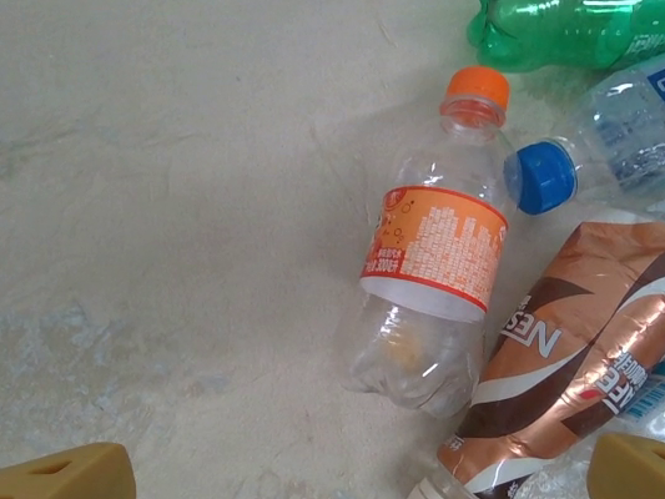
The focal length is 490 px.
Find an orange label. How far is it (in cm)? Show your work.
Location: (438, 237)
Opposite edges: (379, 226), (498, 258)
Apparent size = sqrt((498 - 379)^2 + (258 - 226)^2) = 123 px
Real size: about 5.2 cm
Distance from the camera = focal length * real size / apparent size = 490 * 5.2 / 123 = 20.7 cm
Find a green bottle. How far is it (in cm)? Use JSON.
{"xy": [529, 28], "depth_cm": 23.4}
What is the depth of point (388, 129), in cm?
26.8
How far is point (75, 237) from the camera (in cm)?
25.1
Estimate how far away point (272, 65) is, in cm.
27.4
